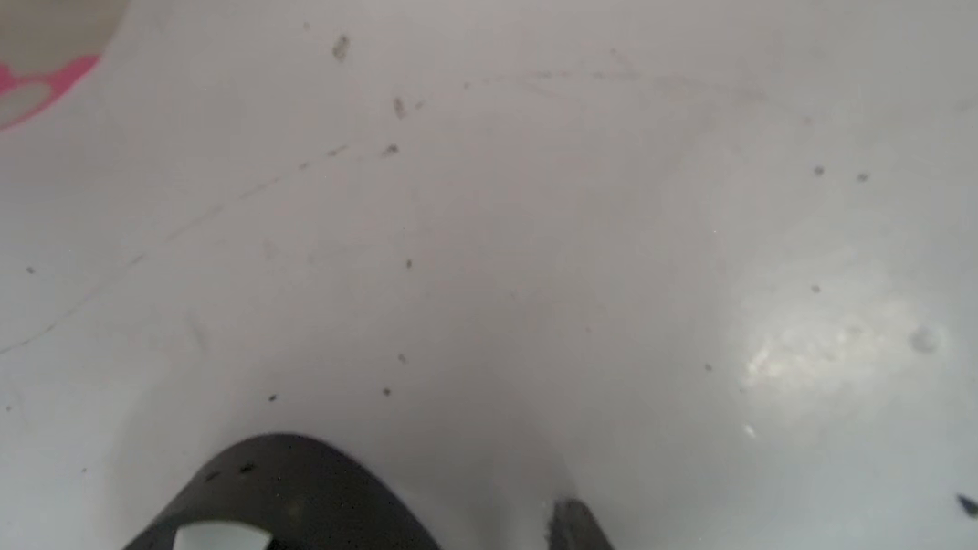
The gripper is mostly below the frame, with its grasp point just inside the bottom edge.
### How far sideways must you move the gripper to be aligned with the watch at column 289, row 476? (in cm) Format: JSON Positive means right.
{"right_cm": -2.5}

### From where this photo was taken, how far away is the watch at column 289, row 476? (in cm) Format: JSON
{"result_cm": 9.3}

